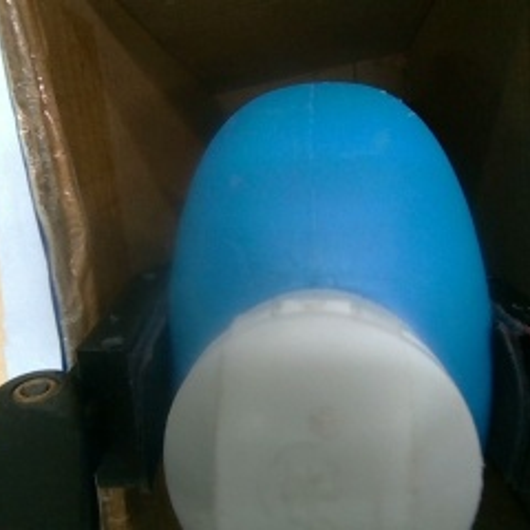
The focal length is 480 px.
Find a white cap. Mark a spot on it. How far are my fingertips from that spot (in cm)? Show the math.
Where the fingertips would meet: at (306, 297), depth ≈ 11.4 cm
White cap: at (321, 436), depth ≈ 5.8 cm
Ahead = object depth − fingertip depth = 5.8 − 11.4 = -5.6 cm
Right of the fingertips ≈ -0.3 cm
Down from the fingertips ≈ 1.3 cm
Straight-line distance = √(ahead² + right² + down²) = √((-5.6)² + (-0.3)² + 1.3²) = 5.8 cm
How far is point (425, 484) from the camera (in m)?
0.057
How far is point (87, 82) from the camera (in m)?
0.098
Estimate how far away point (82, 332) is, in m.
0.075
